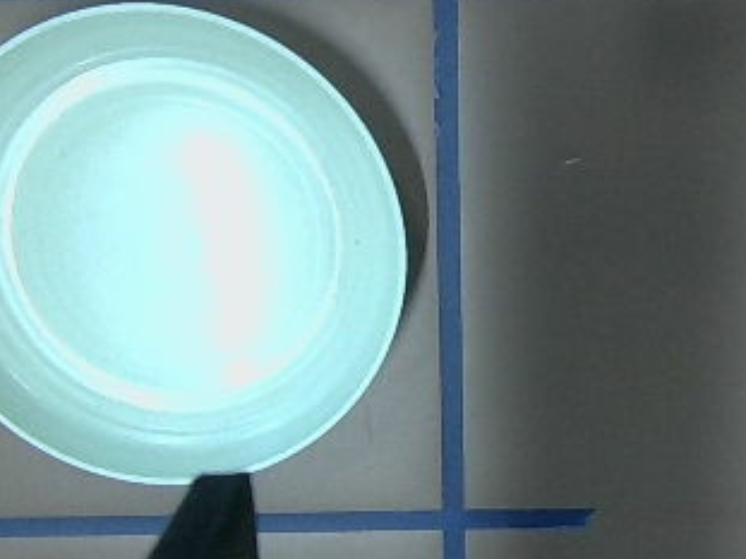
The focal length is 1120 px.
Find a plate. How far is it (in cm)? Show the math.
Position in the image: (157, 226)
Opposite edges: (155, 5), (155, 481)
Size in the image = 481 - 5 = 476 px
True size: about 20.0 cm
Distance from the camera = focal length * true size / size in the image = 1120 * 20.0 / 476 = 47.1 cm
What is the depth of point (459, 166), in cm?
46.8
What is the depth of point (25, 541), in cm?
50.8
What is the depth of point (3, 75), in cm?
43.9
